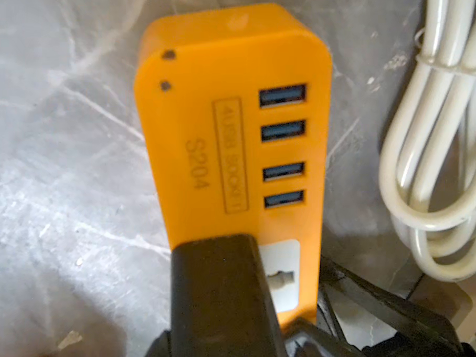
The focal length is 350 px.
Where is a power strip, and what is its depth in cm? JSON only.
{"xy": [235, 68], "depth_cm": 8.1}
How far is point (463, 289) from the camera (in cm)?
21.5
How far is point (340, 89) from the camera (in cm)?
13.9
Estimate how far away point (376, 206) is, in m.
0.180
